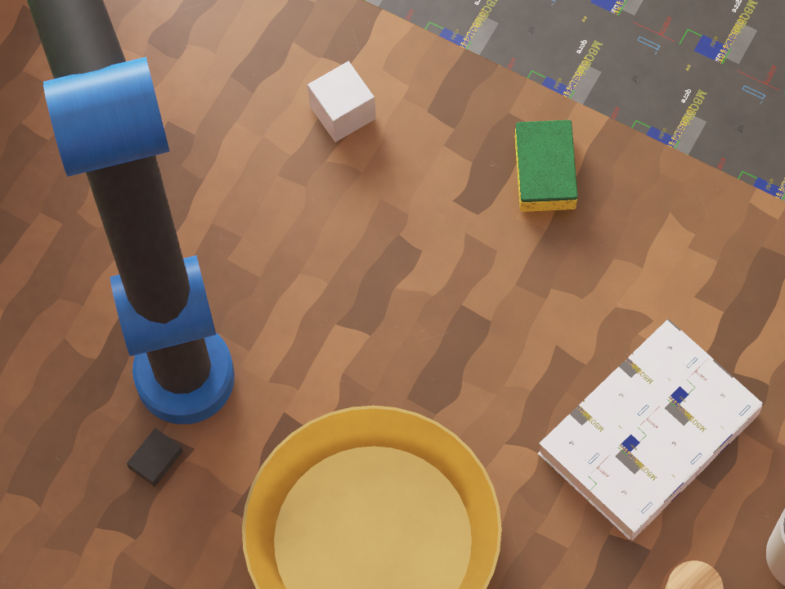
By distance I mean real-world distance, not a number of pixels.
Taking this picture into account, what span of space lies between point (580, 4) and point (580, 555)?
1465 millimetres

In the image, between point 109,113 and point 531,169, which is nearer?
point 109,113

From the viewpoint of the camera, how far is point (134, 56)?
2.287 m

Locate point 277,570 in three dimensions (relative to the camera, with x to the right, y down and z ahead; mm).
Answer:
(-108, 258, 2074)

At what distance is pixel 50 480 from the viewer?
2116mm

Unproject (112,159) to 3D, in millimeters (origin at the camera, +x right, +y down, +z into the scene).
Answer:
(-209, -100, 1654)

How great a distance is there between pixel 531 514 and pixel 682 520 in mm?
142

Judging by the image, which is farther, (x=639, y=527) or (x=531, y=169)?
(x=531, y=169)

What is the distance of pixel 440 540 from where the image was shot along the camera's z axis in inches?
82.01

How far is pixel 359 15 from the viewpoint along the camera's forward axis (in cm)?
230.0

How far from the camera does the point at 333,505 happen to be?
6.882 ft

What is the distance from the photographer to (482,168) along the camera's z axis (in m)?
2.232

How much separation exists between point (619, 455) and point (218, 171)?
1.642 ft

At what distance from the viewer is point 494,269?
7.185ft

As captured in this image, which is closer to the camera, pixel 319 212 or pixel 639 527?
pixel 639 527

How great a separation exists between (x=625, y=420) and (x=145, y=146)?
25.33 inches

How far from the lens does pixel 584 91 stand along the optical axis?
3.313 metres
